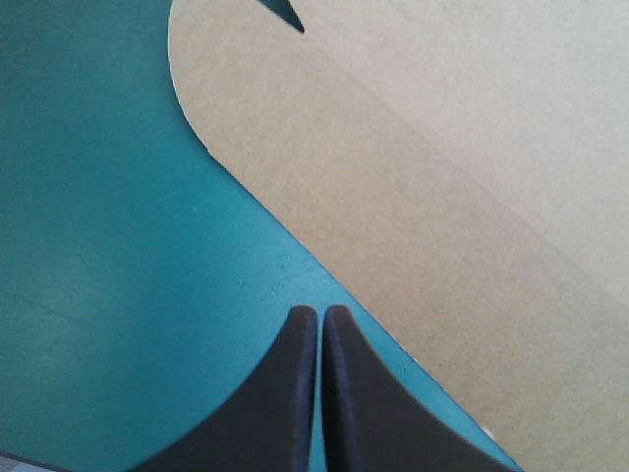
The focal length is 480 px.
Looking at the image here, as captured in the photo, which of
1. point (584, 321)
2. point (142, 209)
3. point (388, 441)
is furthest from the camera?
point (142, 209)

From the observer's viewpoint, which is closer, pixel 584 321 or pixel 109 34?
pixel 584 321

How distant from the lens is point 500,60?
0.968 feet

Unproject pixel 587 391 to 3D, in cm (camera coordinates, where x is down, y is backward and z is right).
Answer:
(9.1, -25.0, 14.0)

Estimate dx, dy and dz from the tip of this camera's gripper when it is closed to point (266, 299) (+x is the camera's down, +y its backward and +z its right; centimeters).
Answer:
(1.9, -16.8, -2.9)

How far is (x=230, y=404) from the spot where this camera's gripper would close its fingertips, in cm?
4.8

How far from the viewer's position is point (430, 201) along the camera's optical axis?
280mm

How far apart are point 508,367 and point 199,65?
0.260 meters

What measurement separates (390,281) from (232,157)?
0.406ft

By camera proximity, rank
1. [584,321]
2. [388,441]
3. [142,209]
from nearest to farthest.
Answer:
[388,441] < [584,321] < [142,209]

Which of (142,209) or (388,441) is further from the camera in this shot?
(142,209)

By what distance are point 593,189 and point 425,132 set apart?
0.316 feet

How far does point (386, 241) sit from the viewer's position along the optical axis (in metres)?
0.280

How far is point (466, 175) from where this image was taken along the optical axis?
28.0 centimetres

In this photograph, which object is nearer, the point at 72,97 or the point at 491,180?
the point at 491,180

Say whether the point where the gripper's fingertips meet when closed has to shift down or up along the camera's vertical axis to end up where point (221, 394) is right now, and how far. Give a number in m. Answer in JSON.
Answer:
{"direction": "down", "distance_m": 0.072}

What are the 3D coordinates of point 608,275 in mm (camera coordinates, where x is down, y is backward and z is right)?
(33, -259, 156)

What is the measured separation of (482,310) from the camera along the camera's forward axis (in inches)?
10.41

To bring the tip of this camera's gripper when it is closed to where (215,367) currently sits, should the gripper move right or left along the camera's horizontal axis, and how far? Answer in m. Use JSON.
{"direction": "left", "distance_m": 0.058}

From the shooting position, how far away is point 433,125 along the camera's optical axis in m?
0.290

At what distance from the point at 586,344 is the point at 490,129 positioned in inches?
4.99

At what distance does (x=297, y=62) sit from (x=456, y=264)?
0.523 feet

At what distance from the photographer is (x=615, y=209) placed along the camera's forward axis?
267 mm

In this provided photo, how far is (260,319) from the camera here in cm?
28.8

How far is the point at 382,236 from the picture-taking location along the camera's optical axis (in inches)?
11.05

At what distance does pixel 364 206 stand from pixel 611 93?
0.514 feet

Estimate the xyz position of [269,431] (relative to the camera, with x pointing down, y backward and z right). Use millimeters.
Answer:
(30, -68, -6)
